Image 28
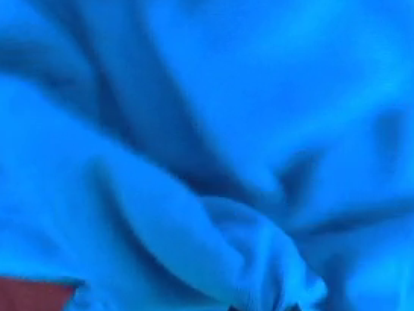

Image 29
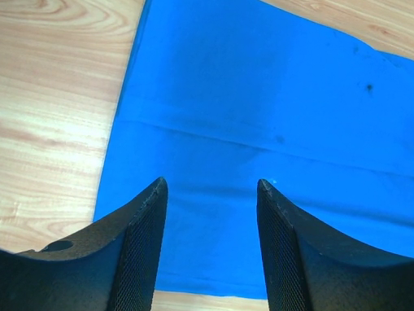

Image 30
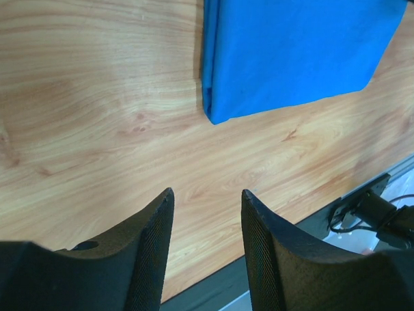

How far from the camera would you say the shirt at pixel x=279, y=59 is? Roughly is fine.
approx. 233 millimetres

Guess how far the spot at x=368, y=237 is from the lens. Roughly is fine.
approx. 822 millimetres

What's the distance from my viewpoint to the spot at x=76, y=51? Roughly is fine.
approx. 162 millimetres

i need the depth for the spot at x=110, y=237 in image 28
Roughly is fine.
approx. 153 millimetres

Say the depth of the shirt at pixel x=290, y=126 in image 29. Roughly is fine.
approx. 335 millimetres

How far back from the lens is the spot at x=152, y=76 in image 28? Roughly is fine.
approx. 162 millimetres

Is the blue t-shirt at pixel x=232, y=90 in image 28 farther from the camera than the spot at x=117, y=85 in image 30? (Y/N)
N

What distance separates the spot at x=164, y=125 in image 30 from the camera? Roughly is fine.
approx. 222 millimetres

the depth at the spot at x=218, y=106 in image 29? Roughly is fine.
approx. 317 millimetres

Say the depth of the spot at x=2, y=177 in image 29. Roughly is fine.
approx. 297 millimetres

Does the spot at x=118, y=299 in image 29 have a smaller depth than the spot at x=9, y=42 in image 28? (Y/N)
Y

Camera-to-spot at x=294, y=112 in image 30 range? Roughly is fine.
approx. 308 millimetres

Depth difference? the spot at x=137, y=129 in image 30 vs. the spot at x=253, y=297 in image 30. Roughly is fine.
approx. 106 millimetres

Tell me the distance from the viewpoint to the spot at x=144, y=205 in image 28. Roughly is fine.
approx. 147 millimetres

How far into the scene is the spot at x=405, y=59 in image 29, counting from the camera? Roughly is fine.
approx. 343 millimetres

